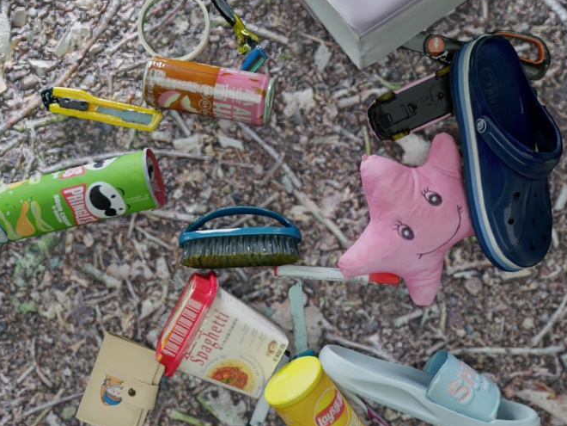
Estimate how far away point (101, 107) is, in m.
0.93
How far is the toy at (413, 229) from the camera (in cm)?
87.3
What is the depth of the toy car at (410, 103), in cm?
88.6
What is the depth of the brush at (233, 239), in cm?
91.4
